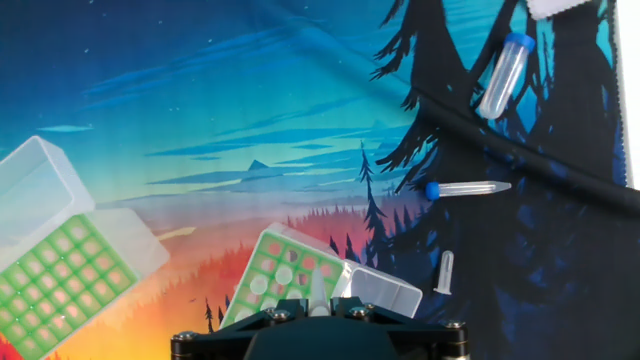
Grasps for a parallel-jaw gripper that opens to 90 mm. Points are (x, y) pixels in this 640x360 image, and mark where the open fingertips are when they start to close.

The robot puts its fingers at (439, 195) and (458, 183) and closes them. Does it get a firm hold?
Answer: No

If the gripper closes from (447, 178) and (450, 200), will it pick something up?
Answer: Yes

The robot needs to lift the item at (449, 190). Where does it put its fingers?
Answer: [[448, 174], [451, 204]]

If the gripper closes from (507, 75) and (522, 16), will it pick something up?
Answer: No

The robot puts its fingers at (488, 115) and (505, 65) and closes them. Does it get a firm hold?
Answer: No

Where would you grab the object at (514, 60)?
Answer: [[484, 69], [519, 85]]

